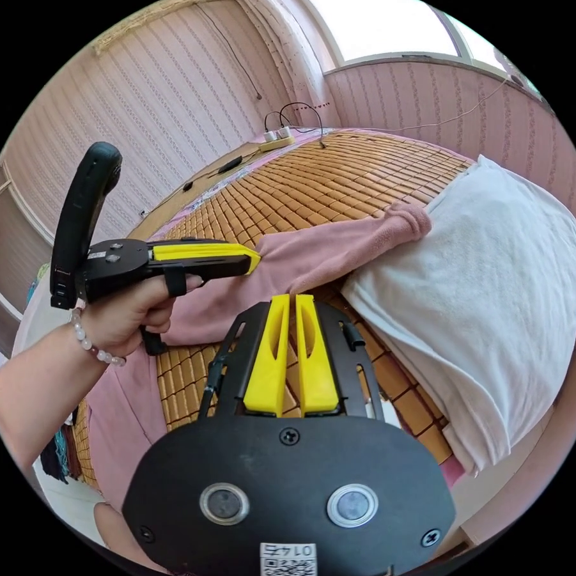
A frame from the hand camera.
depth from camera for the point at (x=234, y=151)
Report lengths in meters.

1.240 m.

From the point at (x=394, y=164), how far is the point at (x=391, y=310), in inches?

16.3 in.

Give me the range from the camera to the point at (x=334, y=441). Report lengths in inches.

1.6 in.

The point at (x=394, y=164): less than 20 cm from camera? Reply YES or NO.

NO.

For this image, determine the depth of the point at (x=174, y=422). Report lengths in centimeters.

18.8 cm.

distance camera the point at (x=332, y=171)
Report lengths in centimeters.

40.6 cm.

